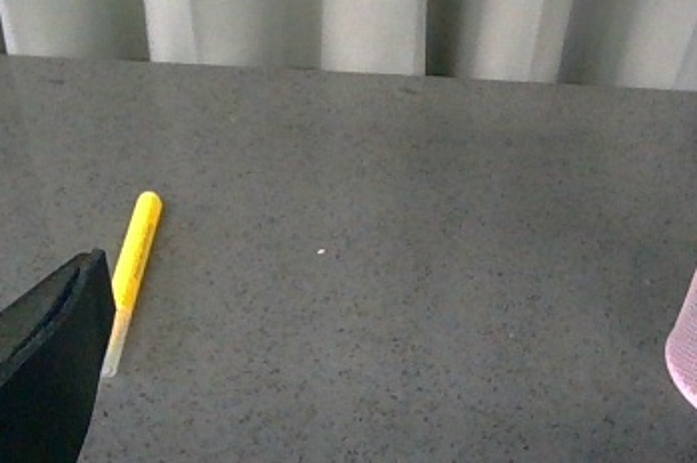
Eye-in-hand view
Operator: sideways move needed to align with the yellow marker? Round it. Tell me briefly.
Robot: From here, 13 centimeters to the left.
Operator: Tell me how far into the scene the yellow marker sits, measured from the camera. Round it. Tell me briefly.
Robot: I'd say 44 centimeters.
